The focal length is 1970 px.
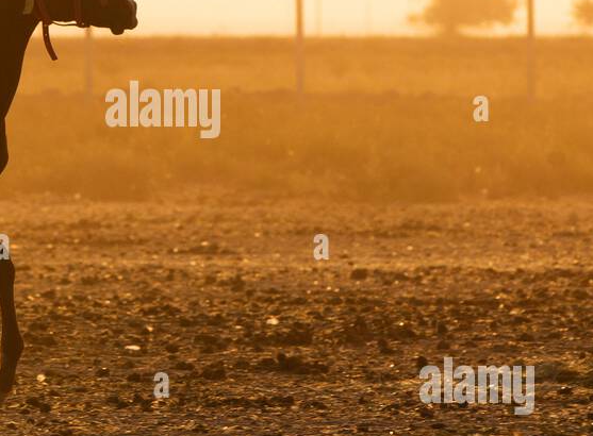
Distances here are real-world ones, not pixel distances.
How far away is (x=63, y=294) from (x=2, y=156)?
521cm

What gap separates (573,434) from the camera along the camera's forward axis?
10.0m

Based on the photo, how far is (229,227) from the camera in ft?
72.6

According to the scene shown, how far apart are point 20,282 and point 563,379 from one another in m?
6.65

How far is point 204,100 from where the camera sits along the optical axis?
2925 centimetres

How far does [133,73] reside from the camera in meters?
54.6

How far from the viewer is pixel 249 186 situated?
26.5 meters

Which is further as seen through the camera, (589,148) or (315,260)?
(589,148)

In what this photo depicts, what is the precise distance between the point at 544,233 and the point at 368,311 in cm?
679

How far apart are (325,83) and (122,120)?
94.1ft

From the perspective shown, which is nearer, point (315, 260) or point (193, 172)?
point (315, 260)

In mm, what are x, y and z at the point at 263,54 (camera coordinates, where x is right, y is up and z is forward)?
(-1207, 6001, 72376)

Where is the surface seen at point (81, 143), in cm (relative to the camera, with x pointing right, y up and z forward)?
(-307, 107, 2804)

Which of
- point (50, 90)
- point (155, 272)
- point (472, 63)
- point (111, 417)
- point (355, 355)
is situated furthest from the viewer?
point (472, 63)

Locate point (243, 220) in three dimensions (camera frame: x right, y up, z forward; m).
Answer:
(-0.62, -0.03, 22.85)

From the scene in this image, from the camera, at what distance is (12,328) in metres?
10.7

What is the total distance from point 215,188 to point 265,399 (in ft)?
50.0

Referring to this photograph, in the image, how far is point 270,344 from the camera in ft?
44.4

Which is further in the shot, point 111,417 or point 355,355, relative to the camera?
point 355,355

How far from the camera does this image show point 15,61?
1093 cm

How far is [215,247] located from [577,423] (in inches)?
395

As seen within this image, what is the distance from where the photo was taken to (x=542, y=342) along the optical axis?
539 inches

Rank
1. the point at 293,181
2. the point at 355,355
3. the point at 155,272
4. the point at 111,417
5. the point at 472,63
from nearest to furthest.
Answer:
1. the point at 111,417
2. the point at 355,355
3. the point at 155,272
4. the point at 293,181
5. the point at 472,63
